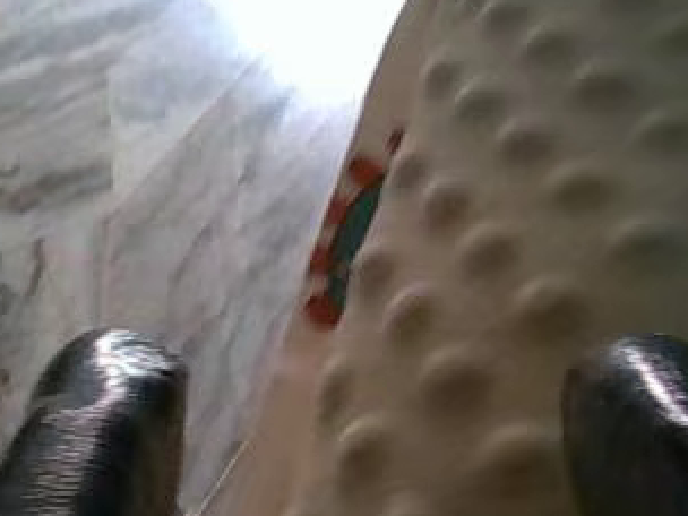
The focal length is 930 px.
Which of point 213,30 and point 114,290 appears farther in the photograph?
point 213,30

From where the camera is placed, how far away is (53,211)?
101.2 centimetres

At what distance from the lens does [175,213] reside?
0.95 m

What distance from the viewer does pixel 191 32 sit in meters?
1.23

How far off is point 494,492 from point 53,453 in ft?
0.20

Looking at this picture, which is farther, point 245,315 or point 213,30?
point 213,30

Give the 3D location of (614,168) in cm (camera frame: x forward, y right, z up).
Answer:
(15.3, 4.4, 1.4)

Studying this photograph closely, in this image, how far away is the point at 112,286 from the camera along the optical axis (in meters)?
0.89

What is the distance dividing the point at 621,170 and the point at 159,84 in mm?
1053

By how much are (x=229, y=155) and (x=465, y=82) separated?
82.0 centimetres

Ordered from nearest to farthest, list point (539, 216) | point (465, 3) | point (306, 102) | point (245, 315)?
point (539, 216) → point (465, 3) → point (245, 315) → point (306, 102)

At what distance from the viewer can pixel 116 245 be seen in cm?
93.6

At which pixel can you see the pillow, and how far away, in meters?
(675, 130), 0.156 meters

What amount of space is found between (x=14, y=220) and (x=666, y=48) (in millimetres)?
946

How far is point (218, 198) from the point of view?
3.100ft

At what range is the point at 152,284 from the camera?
88.0cm

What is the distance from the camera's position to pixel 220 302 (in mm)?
835

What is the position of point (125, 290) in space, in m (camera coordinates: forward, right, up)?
(0.882, -0.210, -0.032)
